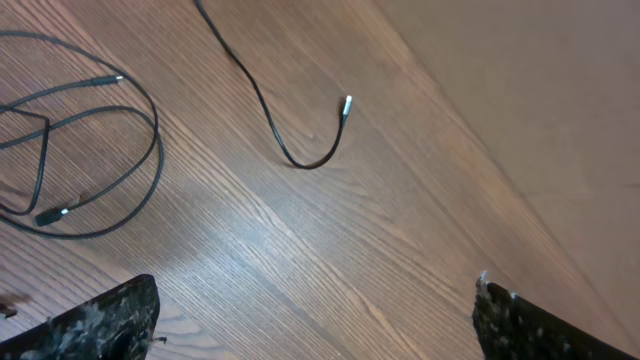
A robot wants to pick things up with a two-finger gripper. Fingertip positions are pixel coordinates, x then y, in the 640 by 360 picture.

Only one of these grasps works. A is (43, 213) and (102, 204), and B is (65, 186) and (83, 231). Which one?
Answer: B

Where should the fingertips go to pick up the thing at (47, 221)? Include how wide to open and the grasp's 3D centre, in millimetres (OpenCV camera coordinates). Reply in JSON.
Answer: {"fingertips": [[69, 195], [81, 219]], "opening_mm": 27, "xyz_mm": [-253, 28, 331]}

